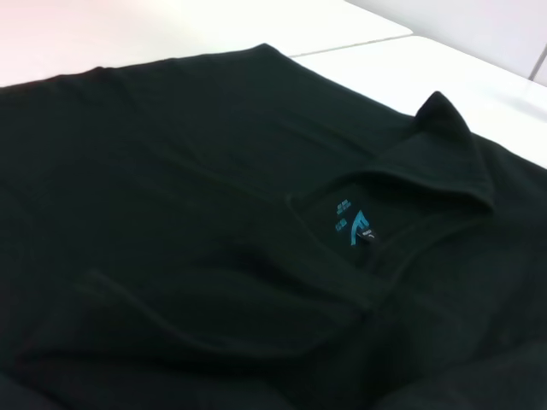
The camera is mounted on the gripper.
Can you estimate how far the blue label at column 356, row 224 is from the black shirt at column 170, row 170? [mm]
Around 134 millimetres.

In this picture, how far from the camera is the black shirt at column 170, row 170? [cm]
Around 36.0 centimetres.

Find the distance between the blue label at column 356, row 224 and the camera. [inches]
Around 14.1 inches.

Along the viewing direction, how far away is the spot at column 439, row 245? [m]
Around 0.360 metres.

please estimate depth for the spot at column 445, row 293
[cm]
Around 31.7 centimetres.

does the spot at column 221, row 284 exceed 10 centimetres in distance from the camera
Yep.

